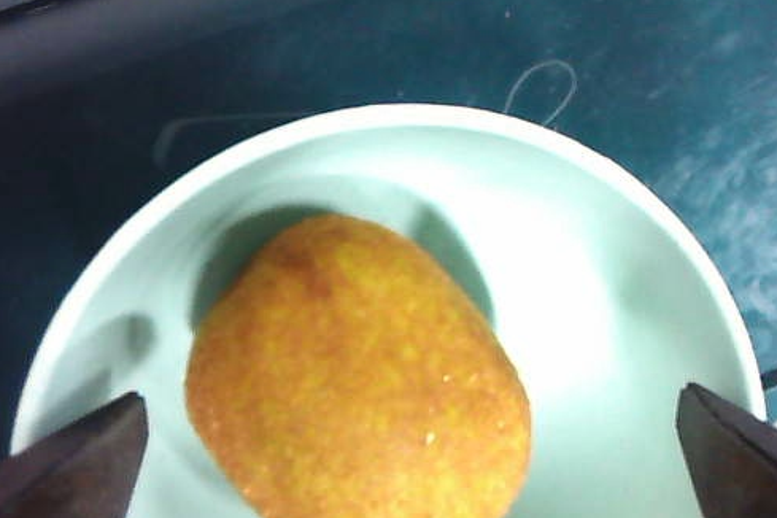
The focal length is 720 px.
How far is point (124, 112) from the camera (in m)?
0.16
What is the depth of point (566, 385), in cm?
16.7
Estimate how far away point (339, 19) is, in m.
0.16
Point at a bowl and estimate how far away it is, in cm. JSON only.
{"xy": [606, 304], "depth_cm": 15.7}
